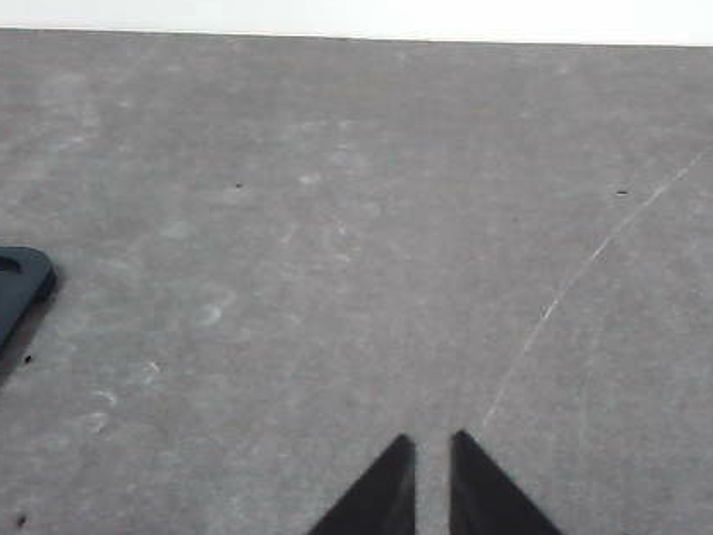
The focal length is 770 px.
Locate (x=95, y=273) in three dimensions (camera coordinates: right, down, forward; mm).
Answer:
(-124, 3, 385)

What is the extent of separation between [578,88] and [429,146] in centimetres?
17.0

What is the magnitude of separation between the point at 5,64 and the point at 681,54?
1.862 feet

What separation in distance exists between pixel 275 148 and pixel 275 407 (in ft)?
0.791

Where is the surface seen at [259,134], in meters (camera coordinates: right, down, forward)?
(-0.064, -0.089, 0.524)

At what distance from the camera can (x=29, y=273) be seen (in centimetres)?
36.9

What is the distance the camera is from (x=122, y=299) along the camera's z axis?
367mm

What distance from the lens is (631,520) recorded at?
25.3 centimetres

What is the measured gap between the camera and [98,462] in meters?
0.283

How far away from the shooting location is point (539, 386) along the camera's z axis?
1.017 ft

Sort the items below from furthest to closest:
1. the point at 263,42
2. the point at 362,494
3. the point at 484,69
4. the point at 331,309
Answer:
the point at 263,42 > the point at 484,69 > the point at 331,309 > the point at 362,494

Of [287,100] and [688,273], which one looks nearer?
[688,273]

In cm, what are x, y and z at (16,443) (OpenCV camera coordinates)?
(-12.1, 6.3, 29.1)

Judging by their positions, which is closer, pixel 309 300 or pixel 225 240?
pixel 309 300

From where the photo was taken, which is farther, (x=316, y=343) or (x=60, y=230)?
(x=60, y=230)

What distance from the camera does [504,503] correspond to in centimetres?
9.5

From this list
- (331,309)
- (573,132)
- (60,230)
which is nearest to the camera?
(331,309)

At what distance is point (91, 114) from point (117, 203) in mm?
136

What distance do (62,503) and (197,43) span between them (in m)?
0.501

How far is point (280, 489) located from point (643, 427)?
13.8 cm

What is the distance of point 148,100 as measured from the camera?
57.4 centimetres

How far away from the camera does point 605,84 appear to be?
2.003 ft

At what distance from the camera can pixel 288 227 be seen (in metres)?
0.421
